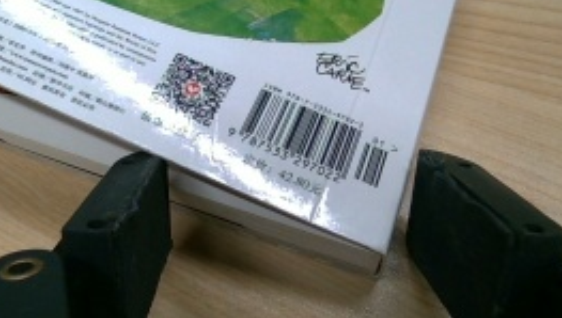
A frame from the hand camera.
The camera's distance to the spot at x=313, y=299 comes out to 4.0 inches.
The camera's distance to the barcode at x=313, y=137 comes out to 4.0 inches.
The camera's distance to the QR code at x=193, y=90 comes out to 4.1 inches.
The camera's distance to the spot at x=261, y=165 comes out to 3.9 inches.
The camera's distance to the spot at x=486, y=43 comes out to 5.5 inches.
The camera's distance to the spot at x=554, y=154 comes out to 4.7 inches.
